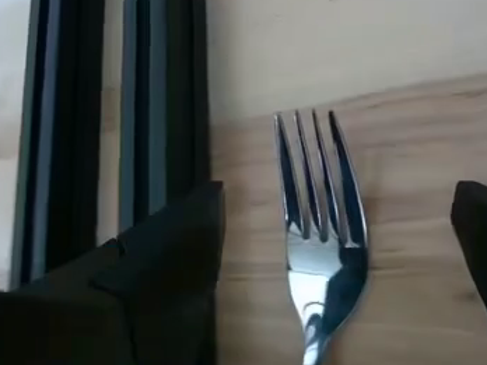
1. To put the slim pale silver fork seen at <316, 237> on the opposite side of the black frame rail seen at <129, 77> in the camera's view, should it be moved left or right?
left
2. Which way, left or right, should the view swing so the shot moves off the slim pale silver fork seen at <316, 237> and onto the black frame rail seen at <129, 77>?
left
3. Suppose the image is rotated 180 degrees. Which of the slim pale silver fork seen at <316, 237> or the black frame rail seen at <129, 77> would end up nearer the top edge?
the slim pale silver fork
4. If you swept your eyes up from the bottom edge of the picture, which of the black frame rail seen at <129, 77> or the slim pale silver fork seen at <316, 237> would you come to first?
the slim pale silver fork
